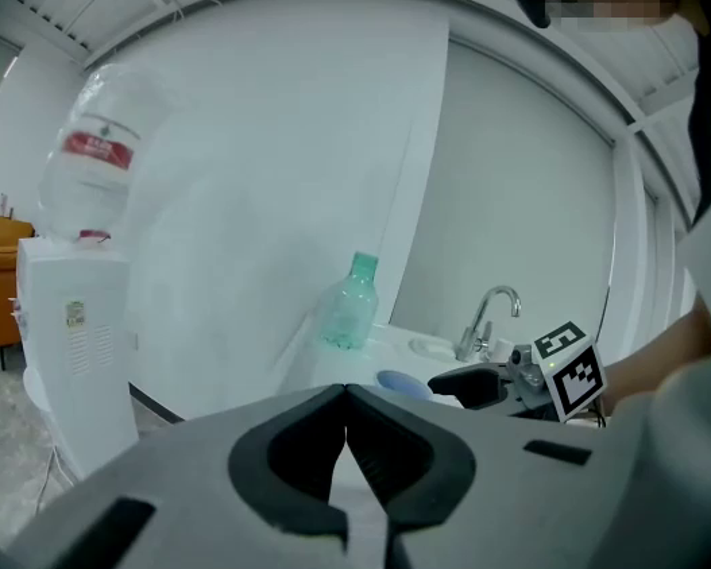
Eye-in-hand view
- depth from camera for pixel [427, 201]
Report lengths in cm. Don't use digits.
- Seventy-five centimetres.
- The cup located at [401, 383] is how far from the camera? Report lengths in cm. Don't use digits.
- Twenty-five centimetres.
- distance camera pixel [476, 283]
Report lengths in cm. Don't use digits.
- Seventy-seven centimetres.
- Pixel [503, 274] closer than pixel [352, 186]? Yes or no?
- No.
- Quick one: depth of pixel [406, 286]? Report lengths in cm. Don't use digits.
- Seventy-six centimetres.
- quick q: pixel [359, 340] farther from cam than pixel [306, 131]? Yes or no?
- No.
